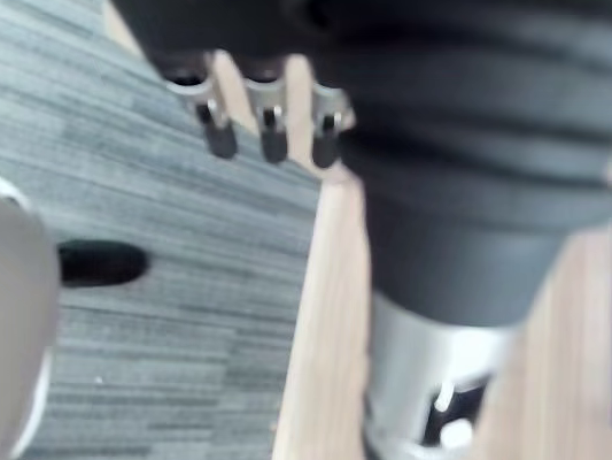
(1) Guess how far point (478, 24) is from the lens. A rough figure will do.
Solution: 4 cm
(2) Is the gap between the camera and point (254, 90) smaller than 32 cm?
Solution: yep
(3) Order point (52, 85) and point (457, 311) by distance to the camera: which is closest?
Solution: point (457, 311)
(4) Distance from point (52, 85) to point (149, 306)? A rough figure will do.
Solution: 34 cm
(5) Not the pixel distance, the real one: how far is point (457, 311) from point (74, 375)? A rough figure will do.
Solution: 57 cm
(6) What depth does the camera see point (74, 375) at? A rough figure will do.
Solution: 49 cm
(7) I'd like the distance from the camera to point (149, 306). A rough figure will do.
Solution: 54 cm
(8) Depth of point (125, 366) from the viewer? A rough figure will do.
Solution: 52 cm
